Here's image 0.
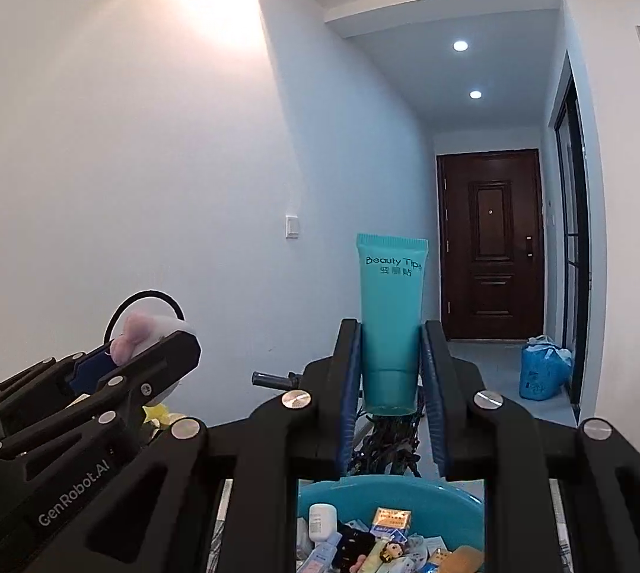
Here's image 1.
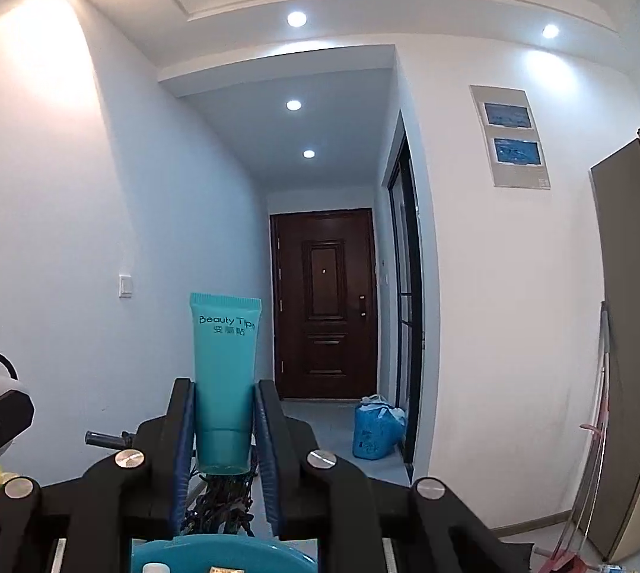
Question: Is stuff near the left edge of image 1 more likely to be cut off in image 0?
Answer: no

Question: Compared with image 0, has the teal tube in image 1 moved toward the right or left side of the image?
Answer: left

